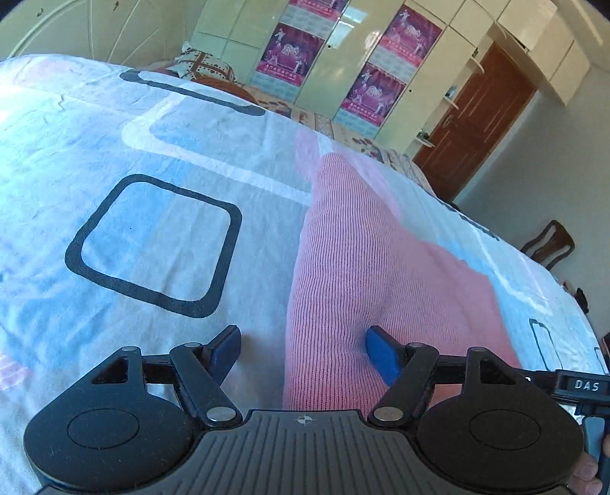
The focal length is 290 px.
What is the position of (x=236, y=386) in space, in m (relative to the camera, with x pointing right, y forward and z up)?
(-0.035, 0.133, -0.062)

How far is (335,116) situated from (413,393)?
2418 millimetres

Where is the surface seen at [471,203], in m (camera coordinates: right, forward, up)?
(2.035, 3.045, 0.759)

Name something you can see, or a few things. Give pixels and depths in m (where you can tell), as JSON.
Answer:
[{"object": "brown door", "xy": [477, 126], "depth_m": 2.520}, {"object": "patterned bedspread", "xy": [153, 236], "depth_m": 0.167}, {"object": "pillow", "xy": [206, 69]}, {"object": "pink knitted sweater", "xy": [362, 267]}, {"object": "wooden chair", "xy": [549, 244], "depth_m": 1.883}]

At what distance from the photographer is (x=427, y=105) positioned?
2.025 m

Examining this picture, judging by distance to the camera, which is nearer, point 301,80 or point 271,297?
point 271,297

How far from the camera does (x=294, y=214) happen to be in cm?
25.0

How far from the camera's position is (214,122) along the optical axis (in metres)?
0.303

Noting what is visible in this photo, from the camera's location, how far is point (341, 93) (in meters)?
1.983

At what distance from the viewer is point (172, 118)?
27.0cm

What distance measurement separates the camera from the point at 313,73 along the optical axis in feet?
6.094

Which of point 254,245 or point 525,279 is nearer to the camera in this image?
point 254,245

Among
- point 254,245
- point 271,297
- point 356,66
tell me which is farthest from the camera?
point 356,66

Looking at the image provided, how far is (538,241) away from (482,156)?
134.3cm

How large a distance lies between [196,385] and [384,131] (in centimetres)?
255.7

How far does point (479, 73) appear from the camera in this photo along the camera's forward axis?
197.4 cm

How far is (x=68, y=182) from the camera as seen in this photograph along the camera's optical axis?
15.3cm

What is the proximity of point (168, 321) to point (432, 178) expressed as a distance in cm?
346.2
